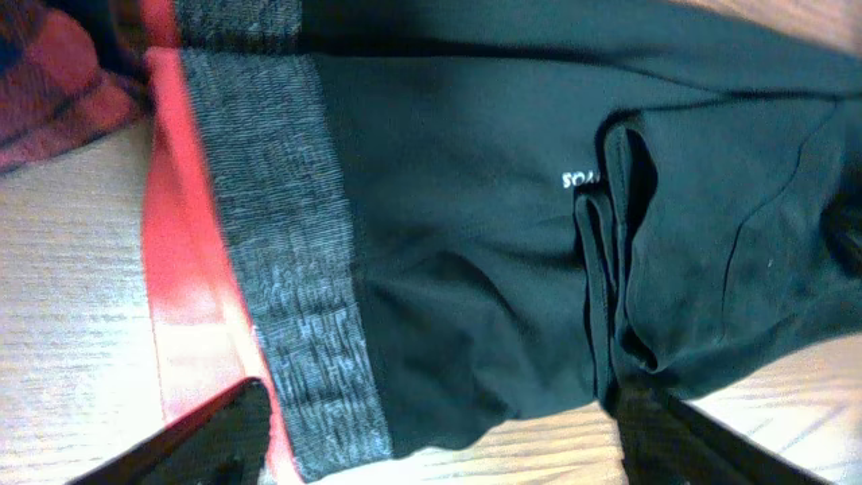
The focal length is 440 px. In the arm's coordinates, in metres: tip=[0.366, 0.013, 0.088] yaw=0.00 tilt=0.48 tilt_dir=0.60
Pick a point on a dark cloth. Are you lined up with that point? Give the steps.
Dark cloth: at (68, 99)
Going straight down, the gripper lands at: (341, 283)
Offset right in the picture ≈ -0.070 m
Offset up in the picture ≈ 0.064 m
Picture right, in the arm's axes = (cos(yaw), sin(yaw)) = (cos(0.00), sin(0.00)) = (1.000, 0.000)
Picture up, in the arm's axes = (-sin(yaw), cos(yaw)) = (0.000, 1.000)
Move = offset right · picture right + offset up · picture up = -0.070 · (1.000, 0.000) + 0.064 · (0.000, 1.000) = (-0.070, 0.064) m
Target = tip + move = (0.366, 0.013) + (-0.070, 0.064) = (0.296, 0.077) m
Distance to move = √((-0.070)² + 0.064²) = 0.095 m
Lined up (within 0.02 m)? 0.095 ≥ 0.02, so no
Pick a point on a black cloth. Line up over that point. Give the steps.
Black cloth: at (536, 186)
Going straight down, the gripper lands at: (341, 283)
Offset right in the picture ≈ 0.098 m
Offset up in the picture ≈ 0.038 m
Picture right, in the arm's axes = (cos(yaw), sin(yaw)) = (cos(0.00), sin(0.00)) = (1.000, 0.000)
Picture up, in the arm's axes = (-sin(yaw), cos(yaw)) = (0.000, 1.000)
Move = offset right · picture right + offset up · picture up = 0.098 · (1.000, 0.000) + 0.038 · (0.000, 1.000) = (0.098, 0.038) m
Target = tip + move = (0.366, 0.013) + (0.098, 0.038) = (0.464, 0.051) m
Distance to move = √(0.098² + 0.038²) = 0.105 m
Lined up already (within 0.02 m)? 0.105 ≥ 0.02, so no
